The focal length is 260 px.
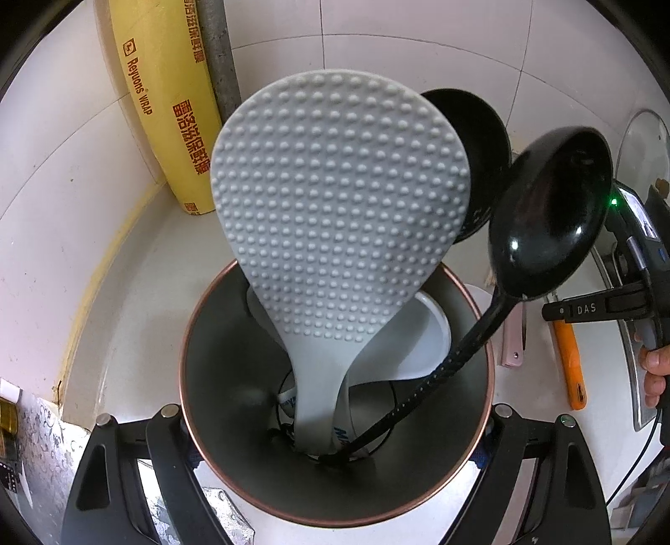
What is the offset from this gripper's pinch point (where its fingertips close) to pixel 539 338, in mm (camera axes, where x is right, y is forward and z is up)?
(206, 66, -16)

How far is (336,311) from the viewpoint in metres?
0.08

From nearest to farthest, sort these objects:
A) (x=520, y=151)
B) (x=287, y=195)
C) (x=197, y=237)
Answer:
(x=287, y=195), (x=197, y=237), (x=520, y=151)

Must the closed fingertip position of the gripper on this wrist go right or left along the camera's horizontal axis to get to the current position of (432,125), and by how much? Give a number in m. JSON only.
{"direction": "right", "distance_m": 0.021}

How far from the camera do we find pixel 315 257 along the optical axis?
71 mm

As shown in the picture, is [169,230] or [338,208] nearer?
[338,208]

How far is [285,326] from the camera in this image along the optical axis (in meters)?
0.09

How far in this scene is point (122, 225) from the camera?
21.9 cm

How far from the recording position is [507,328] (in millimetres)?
198

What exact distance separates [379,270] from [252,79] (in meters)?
0.41

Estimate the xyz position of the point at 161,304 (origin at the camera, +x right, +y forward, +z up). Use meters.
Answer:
(-0.181, 0.224, -0.018)

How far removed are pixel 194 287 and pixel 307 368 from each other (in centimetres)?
19.4

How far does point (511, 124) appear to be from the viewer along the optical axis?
0.29 meters

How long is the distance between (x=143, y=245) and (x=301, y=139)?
1.009 ft

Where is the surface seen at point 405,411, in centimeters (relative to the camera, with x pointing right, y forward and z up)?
(2.6, 8.6, -4.6)

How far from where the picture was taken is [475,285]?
0.751 feet

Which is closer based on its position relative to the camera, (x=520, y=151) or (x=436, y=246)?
(x=436, y=246)

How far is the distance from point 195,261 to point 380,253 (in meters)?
0.25

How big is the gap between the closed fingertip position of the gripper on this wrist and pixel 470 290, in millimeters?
159

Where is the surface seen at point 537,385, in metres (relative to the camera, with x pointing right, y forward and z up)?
(0.190, 0.172, -0.091)

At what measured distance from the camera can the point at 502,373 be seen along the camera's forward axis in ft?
0.60

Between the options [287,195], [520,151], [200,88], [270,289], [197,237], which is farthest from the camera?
[520,151]

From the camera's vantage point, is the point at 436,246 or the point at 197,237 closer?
the point at 436,246

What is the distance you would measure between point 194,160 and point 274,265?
256mm

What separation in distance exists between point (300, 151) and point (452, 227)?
0.142ft

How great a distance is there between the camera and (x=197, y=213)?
0.29 metres

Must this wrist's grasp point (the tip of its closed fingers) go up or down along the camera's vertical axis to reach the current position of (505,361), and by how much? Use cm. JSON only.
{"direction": "down", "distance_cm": 3.1}
